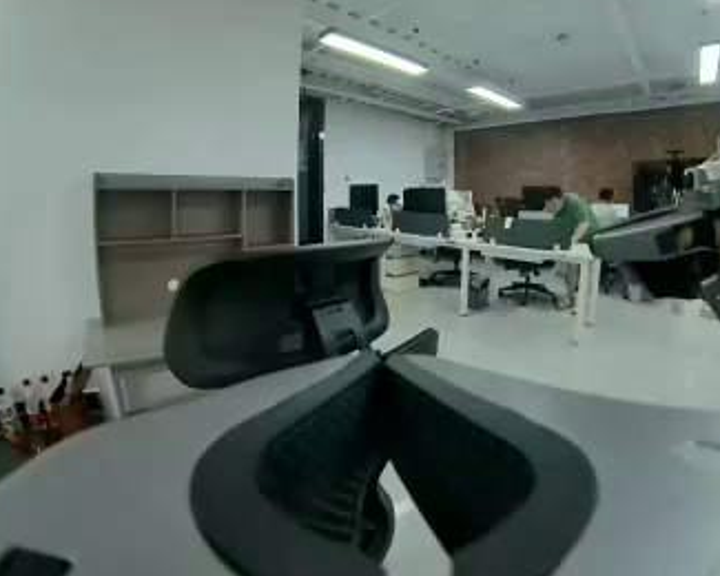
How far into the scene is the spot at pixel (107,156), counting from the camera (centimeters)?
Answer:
That's 115.1 cm.
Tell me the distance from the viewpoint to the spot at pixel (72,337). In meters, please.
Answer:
Estimated at 1.244 m.
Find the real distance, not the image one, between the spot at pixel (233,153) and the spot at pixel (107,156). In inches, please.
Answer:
Straight line: 22.8 in.
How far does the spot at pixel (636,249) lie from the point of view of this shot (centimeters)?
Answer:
It's 25.8 cm away.
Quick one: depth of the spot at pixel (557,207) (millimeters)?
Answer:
Roughly 2807 mm.
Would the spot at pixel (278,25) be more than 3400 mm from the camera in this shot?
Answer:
no
